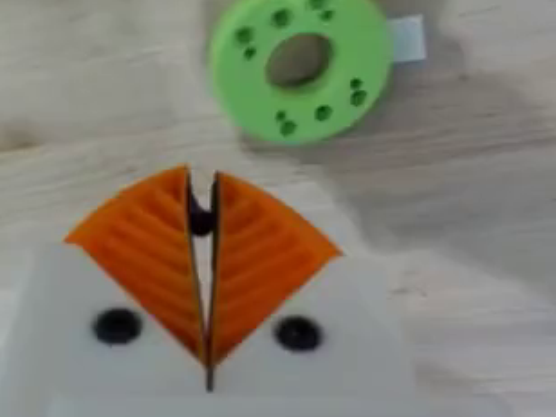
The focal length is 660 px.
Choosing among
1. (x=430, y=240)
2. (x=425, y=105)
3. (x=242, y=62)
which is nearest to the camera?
(x=242, y=62)

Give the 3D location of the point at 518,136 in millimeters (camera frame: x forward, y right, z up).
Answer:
(361, 124, 38)

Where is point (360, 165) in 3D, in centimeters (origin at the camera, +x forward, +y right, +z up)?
(37.4, 4.5, 2.4)

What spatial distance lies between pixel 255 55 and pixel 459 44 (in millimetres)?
105

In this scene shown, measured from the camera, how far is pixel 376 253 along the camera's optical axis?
393 millimetres

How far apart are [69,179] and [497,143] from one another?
244mm

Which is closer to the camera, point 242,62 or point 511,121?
point 242,62

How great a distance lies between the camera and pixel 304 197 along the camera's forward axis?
38.4 cm

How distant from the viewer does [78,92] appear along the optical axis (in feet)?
1.219

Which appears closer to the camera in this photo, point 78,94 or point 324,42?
point 324,42

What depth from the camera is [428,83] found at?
1.163 ft

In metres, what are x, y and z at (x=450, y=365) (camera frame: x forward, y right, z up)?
(0.416, 0.100, -0.092)

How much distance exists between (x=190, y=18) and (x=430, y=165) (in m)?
0.153

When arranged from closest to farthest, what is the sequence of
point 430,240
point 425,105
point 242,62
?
point 242,62 → point 425,105 → point 430,240

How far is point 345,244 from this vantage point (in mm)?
393

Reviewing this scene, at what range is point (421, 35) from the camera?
1.127 feet

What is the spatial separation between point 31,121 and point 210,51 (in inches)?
4.68

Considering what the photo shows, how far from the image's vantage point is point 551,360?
1.341ft

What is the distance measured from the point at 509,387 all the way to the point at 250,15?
266 millimetres

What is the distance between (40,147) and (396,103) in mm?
209

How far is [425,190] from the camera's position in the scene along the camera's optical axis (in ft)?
1.236

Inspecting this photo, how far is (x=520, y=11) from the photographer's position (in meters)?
0.337
